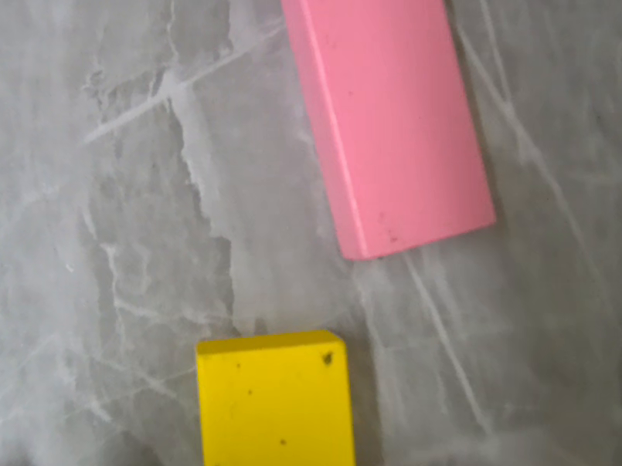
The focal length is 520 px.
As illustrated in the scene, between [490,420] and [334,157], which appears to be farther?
[490,420]

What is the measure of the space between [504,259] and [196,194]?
2.87 inches

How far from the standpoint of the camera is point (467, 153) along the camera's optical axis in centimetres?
11.5

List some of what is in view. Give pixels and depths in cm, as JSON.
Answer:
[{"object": "yellow block", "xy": [275, 453], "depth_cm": 10.3}]

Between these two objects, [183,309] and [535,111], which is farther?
[535,111]

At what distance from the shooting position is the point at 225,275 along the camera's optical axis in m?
0.12

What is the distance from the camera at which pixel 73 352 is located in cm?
10.6

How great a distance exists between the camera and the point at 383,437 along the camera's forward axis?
0.410 ft

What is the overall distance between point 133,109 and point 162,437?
0.226 feet

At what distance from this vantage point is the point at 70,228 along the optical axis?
10.7 cm

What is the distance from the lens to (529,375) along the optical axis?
0.14 m

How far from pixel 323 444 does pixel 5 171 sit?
0.282ft

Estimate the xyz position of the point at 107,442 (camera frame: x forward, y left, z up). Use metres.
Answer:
(0.108, 0.045, -0.043)

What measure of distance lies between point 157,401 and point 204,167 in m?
0.05

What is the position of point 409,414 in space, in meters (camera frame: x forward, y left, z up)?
(0.127, -0.021, -0.039)

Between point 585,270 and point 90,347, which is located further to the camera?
point 585,270

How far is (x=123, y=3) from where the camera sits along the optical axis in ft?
0.36

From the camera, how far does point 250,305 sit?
11.7 centimetres
